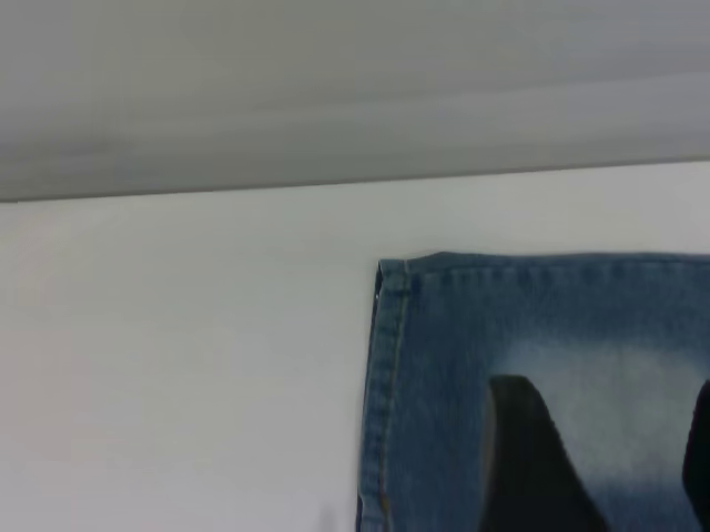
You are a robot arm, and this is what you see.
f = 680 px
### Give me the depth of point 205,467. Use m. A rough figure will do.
About 0.42 meters

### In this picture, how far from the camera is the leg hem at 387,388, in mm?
About 444 millimeters

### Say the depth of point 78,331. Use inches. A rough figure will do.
About 18 inches

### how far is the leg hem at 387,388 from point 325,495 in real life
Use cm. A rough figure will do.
About 8 centimeters

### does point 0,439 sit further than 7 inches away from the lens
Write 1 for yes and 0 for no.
1

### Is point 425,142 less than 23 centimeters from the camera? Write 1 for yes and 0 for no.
0

